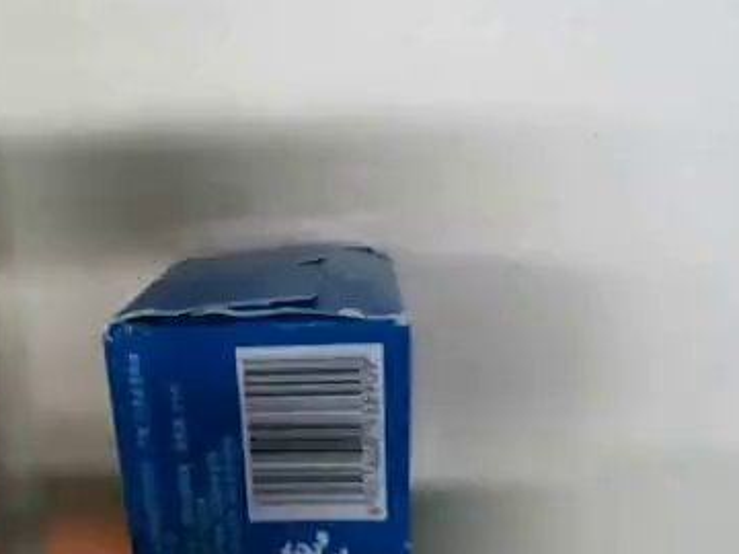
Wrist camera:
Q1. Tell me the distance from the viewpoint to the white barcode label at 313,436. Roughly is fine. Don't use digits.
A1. fourteen centimetres

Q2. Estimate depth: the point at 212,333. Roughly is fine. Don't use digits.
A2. thirteen centimetres

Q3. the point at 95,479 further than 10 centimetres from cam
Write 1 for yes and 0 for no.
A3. 1

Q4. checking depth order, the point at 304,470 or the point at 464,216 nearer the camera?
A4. the point at 304,470

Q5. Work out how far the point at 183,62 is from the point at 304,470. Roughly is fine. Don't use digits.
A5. ten centimetres

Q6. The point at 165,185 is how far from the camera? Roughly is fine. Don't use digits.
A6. nineteen centimetres

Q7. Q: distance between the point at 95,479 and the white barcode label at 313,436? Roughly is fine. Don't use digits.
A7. ten centimetres

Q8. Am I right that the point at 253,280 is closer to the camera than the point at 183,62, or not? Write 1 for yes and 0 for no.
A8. 1

